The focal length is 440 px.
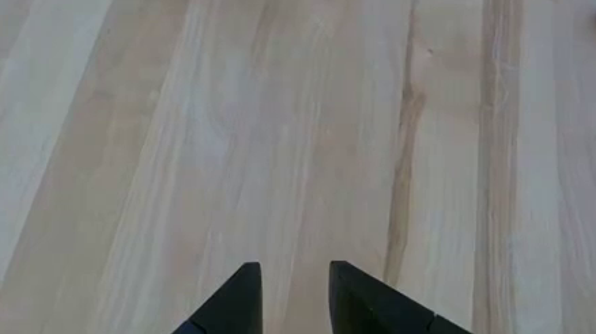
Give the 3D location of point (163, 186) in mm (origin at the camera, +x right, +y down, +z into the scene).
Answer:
(-72, 10, 229)

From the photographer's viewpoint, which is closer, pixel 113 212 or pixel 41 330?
pixel 41 330

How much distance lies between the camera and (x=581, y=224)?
0.257 metres

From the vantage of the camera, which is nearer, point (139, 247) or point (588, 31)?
point (139, 247)

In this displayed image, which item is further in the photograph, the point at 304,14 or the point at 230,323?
the point at 304,14

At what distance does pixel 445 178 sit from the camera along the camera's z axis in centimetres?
25.6

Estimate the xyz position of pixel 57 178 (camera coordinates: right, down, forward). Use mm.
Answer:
(-128, 6, 222)

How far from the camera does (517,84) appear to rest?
0.290m

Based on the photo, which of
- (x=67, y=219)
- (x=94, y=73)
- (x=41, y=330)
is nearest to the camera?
(x=41, y=330)

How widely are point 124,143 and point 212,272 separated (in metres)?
0.087

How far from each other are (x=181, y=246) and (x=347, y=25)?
0.174m

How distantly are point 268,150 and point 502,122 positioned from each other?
0.142m

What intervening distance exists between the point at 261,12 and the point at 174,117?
9.2 cm

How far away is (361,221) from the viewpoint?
0.781 ft

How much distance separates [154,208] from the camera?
22.4cm

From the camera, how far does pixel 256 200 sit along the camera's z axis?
234 millimetres

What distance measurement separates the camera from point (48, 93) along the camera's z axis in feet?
0.792

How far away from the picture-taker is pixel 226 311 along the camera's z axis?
0.075 m

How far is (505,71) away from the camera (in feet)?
0.964

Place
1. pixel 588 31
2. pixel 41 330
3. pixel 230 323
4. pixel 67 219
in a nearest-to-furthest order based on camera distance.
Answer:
pixel 230 323
pixel 41 330
pixel 67 219
pixel 588 31

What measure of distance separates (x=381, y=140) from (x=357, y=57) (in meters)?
0.058

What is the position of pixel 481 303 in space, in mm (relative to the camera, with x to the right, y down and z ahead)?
(92, 70, 230)

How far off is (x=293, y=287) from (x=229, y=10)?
177mm
